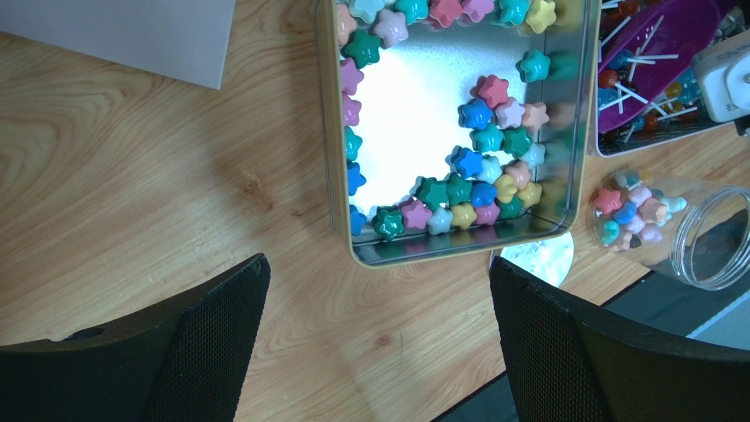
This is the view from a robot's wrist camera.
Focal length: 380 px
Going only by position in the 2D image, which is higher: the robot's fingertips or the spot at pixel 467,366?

In the 2D image, the robot's fingertips appear higher than the spot at pixel 467,366.

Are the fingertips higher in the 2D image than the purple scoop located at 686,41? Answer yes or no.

No.

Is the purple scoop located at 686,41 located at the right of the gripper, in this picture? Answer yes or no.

yes

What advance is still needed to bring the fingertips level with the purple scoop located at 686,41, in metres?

Ignoring sideways offset, the purple scoop located at 686,41 is ahead of the fingertips along the gripper's pointing direction by 0.225 metres.

